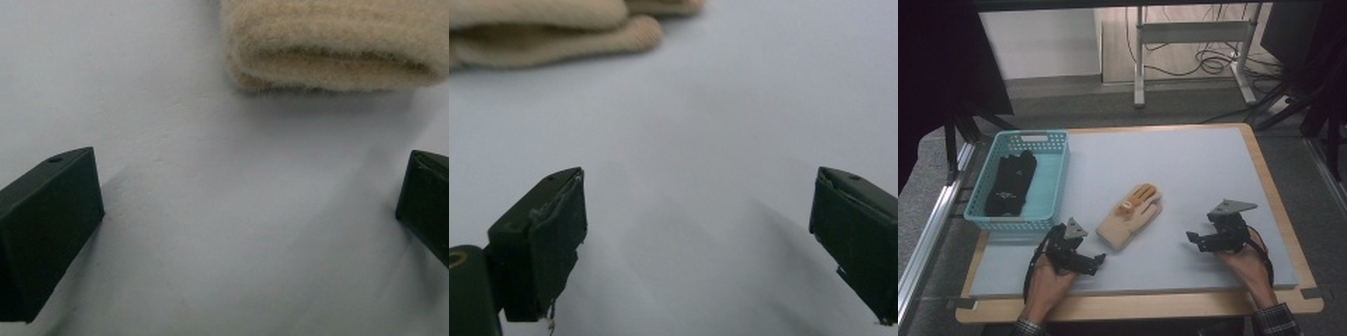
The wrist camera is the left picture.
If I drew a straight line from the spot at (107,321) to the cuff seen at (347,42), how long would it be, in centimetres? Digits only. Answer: 10.1
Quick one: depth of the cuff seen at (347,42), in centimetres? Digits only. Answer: 8.2
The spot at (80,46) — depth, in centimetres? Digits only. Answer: 12.5
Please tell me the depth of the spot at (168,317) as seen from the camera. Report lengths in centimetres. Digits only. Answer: 8.5
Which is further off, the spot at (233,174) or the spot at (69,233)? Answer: spot at (233,174)
